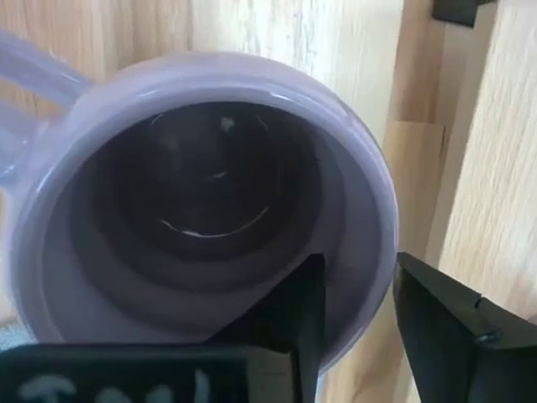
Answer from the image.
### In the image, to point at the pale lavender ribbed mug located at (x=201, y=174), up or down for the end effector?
up

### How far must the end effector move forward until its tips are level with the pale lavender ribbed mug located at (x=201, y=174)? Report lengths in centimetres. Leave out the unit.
4.0

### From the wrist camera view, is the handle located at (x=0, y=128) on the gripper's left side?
yes

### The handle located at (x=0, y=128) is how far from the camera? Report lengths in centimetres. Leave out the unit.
6.3

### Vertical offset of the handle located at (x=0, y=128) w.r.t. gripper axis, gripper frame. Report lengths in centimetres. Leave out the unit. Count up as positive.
+4.6

